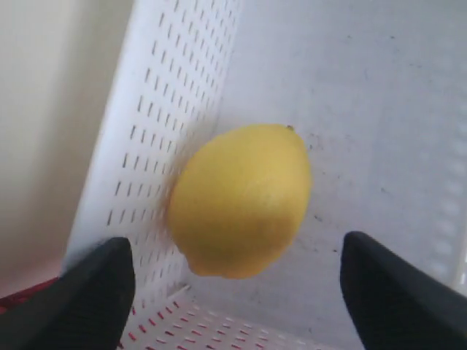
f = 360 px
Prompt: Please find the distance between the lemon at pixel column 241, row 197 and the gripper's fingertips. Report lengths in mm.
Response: About 24 mm

